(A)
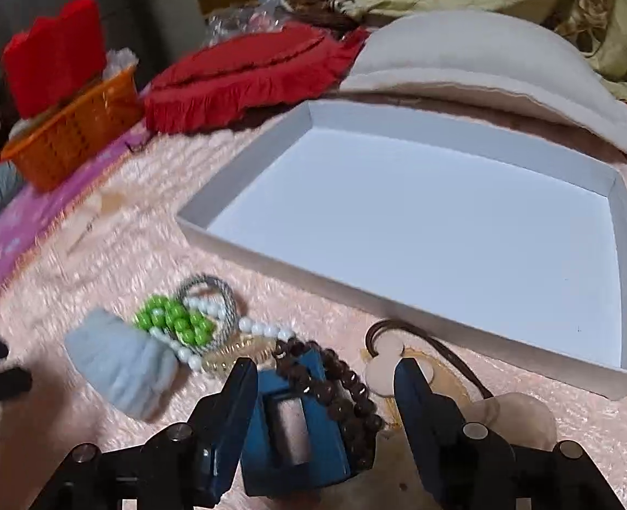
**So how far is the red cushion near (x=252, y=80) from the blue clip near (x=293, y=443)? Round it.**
around 0.39 m

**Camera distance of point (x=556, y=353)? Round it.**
around 0.12 m

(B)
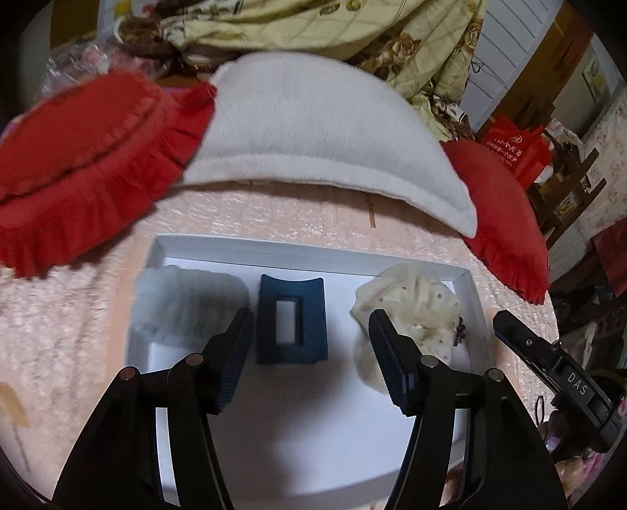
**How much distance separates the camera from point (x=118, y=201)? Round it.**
around 0.15 m

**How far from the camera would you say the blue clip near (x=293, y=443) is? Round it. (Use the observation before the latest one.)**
around 0.15 m

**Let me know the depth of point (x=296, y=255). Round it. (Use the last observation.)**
around 0.20 m

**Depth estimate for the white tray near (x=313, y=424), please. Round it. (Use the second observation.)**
around 0.15 m

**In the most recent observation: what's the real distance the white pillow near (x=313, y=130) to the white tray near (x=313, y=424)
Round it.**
around 0.26 m

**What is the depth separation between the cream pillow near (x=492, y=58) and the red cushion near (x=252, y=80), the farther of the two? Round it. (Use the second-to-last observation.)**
around 0.09 m

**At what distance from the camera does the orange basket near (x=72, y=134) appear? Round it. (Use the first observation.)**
around 0.46 m

